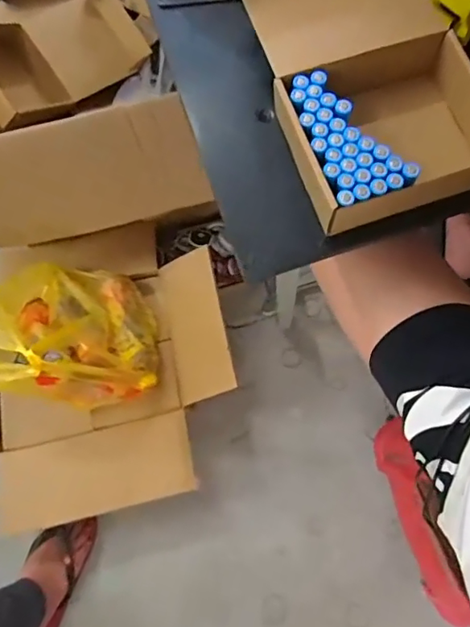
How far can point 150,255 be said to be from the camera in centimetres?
104.9

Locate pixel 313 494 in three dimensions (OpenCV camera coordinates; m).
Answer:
(0.158, 0.351, 1.035)

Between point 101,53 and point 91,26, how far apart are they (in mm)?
48

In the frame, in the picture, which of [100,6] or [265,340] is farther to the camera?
[265,340]

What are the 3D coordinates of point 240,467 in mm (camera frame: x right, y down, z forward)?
(15, 299, 1044)

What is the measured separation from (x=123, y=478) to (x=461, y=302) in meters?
0.679

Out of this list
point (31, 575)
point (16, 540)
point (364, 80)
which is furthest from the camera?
point (16, 540)

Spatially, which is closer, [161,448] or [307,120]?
[307,120]

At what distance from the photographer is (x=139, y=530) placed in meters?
1.058

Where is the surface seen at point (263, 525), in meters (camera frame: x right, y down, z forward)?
(0.060, 0.405, 1.031)

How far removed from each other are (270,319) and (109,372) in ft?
1.245

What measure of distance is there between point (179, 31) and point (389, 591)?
3.284 feet

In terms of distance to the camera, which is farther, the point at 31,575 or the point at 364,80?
the point at 31,575

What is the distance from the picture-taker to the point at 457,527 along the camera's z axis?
0.481m

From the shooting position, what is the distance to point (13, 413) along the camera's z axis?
3.318 feet

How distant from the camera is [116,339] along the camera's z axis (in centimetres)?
96.7

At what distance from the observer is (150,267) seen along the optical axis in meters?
1.033

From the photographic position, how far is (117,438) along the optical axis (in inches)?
38.65

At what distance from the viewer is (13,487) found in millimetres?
961

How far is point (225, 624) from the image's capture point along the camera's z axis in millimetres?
1000

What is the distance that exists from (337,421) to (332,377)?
0.298 ft

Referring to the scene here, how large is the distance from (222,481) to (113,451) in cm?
22.3

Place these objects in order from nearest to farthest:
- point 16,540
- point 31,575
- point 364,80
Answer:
1. point 364,80
2. point 31,575
3. point 16,540
